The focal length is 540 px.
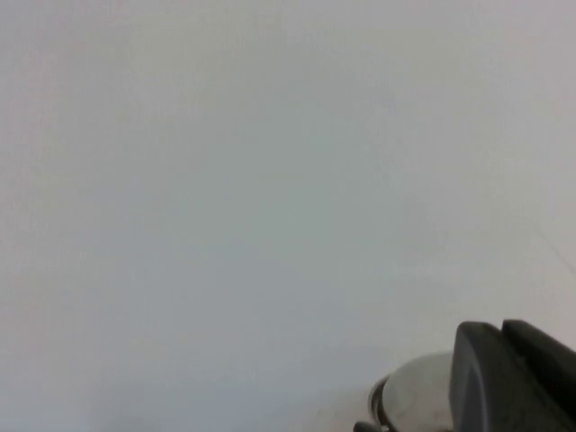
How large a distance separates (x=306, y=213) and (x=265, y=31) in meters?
0.182

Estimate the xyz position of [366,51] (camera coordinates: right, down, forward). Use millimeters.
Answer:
(75, -161, 522)

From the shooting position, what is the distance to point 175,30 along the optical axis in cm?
49.2

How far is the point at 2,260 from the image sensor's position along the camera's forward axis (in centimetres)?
54.8

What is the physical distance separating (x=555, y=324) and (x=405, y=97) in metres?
0.316

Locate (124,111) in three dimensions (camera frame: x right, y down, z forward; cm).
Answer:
(-15.5, -10.1, 51.0)

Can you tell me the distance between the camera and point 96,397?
1.912ft

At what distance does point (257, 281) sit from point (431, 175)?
212 mm

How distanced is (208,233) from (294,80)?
0.176m

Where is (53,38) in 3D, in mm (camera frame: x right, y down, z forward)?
(-210, -161, 485)

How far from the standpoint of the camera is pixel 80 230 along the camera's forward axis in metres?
0.545

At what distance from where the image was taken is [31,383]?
1.889ft

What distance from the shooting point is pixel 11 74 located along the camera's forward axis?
495 mm

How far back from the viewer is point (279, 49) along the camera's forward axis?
0.509m

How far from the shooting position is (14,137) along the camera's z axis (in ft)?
1.676

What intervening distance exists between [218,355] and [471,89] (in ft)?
1.248

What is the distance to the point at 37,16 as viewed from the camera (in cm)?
49.4

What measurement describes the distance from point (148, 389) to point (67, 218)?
0.661 feet
